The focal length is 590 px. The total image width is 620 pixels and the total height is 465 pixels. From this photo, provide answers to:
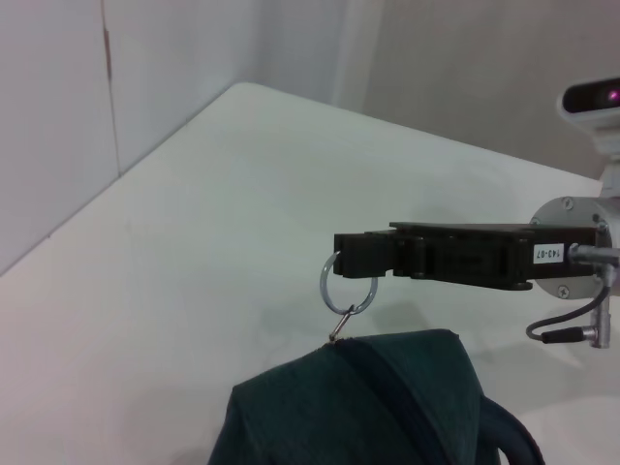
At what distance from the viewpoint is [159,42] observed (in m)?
0.552

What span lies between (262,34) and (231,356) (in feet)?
1.594

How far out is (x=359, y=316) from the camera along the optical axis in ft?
1.617

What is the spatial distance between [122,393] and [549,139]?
1.061 meters

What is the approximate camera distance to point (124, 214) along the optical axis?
0.539m

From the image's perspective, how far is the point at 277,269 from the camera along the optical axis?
518 mm

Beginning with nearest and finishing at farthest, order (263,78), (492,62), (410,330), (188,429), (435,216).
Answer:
(188,429) → (410,330) → (435,216) → (263,78) → (492,62)

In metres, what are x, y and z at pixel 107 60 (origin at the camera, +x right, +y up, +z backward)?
(-0.161, 0.143, -0.488)

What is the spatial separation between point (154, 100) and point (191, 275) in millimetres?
194

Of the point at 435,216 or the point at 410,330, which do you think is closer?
the point at 410,330

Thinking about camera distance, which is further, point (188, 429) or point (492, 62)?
point (492, 62)

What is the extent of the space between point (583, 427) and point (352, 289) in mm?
204

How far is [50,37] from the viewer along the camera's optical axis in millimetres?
418

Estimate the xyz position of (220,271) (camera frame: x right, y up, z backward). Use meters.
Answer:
(-0.071, -0.032, -0.505)

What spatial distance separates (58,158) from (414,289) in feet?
1.044

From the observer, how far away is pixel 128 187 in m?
0.566

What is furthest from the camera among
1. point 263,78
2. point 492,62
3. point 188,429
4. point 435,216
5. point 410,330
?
point 492,62

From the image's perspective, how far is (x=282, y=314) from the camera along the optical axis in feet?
1.572

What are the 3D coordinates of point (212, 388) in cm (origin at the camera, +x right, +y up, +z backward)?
(-6.4, -10.9, -41.7)

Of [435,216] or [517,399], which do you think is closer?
[517,399]

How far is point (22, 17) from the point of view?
15.24 inches

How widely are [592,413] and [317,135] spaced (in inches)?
16.29

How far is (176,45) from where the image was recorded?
1.915 ft
